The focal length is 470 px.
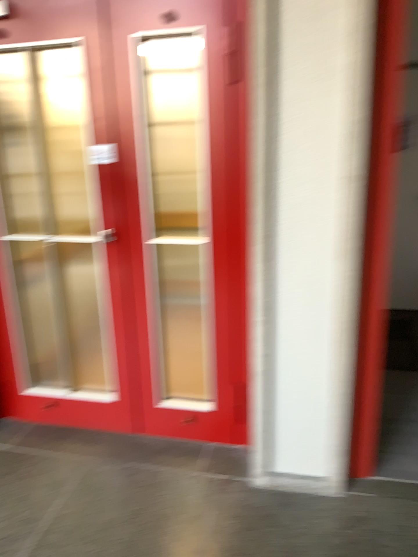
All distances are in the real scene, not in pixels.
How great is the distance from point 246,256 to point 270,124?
0.64 m

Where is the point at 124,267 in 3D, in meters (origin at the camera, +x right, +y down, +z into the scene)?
(-0.41, -0.04, 2.26)

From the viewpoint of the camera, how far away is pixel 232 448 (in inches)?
93.2

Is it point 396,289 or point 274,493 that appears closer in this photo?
point 274,493

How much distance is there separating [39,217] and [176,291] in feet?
5.56

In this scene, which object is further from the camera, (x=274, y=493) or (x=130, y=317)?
(x=130, y=317)

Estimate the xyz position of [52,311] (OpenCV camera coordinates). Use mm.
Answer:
(-944, 205, 2803)

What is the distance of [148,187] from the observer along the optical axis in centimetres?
215

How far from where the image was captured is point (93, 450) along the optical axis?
2.40 meters

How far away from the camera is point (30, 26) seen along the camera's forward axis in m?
2.04

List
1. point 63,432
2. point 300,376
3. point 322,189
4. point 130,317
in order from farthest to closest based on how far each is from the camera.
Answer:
1. point 63,432
2. point 130,317
3. point 300,376
4. point 322,189

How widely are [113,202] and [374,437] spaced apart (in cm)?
162

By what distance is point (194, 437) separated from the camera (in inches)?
96.0

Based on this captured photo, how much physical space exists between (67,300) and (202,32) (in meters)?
1.56

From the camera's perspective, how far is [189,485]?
84.1 inches

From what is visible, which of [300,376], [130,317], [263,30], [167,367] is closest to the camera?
[263,30]

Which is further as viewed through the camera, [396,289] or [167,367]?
[396,289]

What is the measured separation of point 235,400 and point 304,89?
1.46m

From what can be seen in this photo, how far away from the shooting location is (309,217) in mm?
1779

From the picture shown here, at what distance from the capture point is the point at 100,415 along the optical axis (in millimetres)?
2555

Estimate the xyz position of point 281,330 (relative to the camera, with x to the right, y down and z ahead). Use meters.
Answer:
(0.29, 0.22, 1.92)

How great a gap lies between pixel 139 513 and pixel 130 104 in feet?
5.74

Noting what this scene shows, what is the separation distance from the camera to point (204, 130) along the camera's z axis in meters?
1.98
